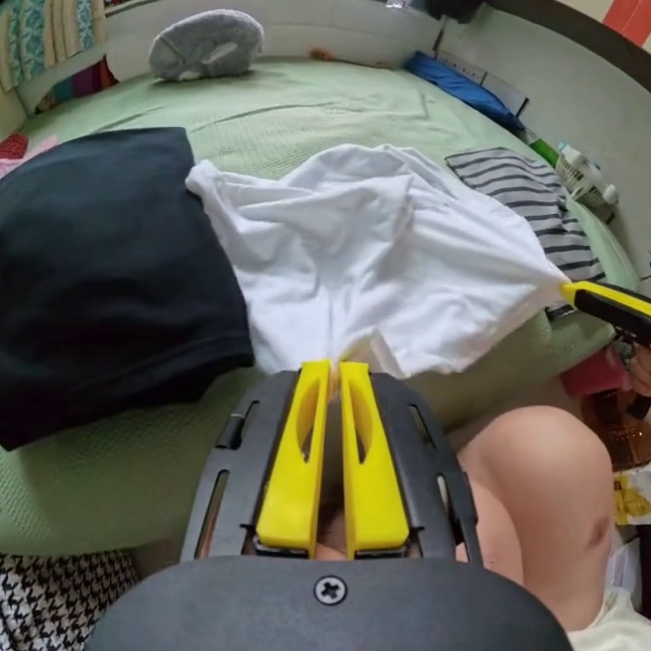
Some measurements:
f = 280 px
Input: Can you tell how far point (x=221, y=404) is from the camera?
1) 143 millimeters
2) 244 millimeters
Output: 2
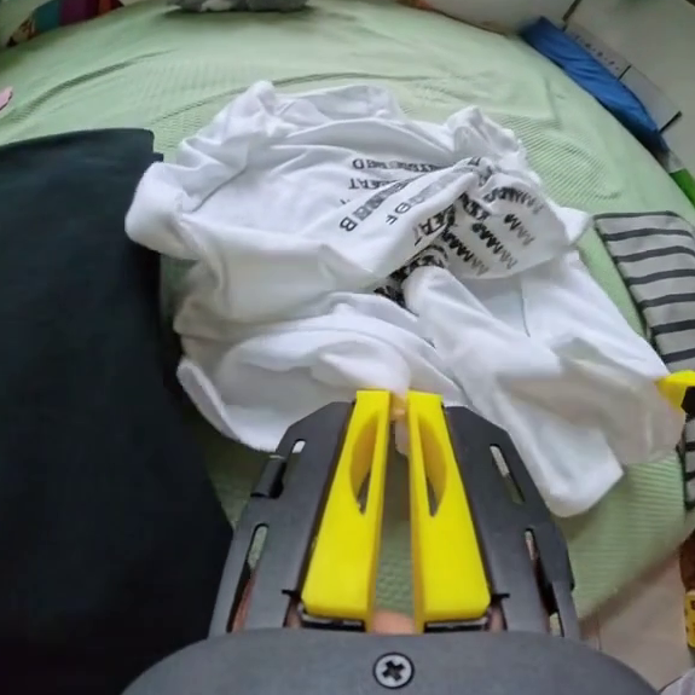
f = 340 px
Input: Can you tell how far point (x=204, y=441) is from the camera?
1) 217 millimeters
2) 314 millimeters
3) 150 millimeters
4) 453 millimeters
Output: 1
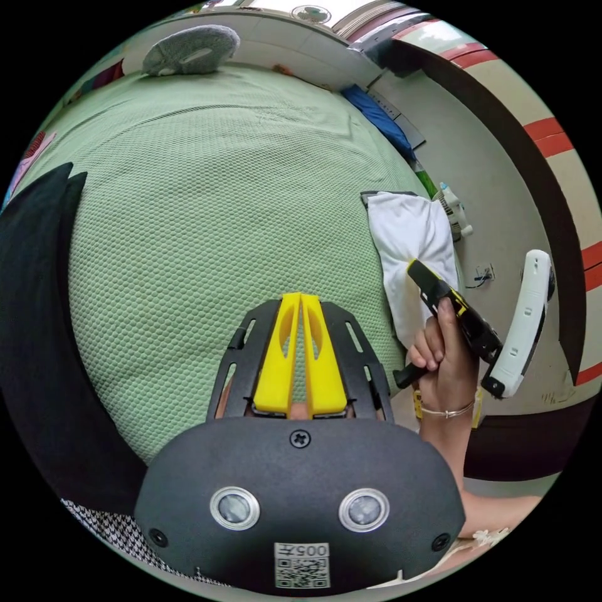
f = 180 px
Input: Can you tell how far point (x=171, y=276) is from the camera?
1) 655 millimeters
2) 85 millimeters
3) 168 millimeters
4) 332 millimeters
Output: 3
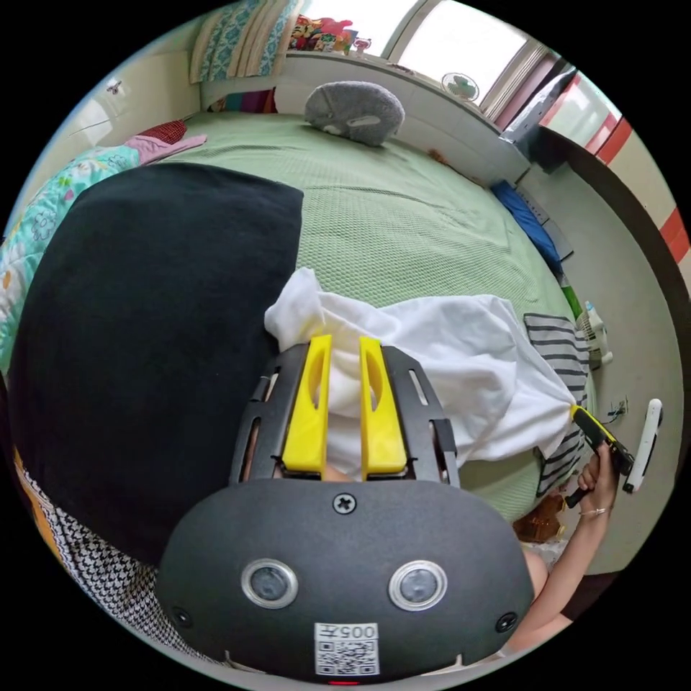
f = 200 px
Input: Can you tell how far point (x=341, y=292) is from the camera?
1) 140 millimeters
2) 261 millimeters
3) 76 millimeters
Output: 2
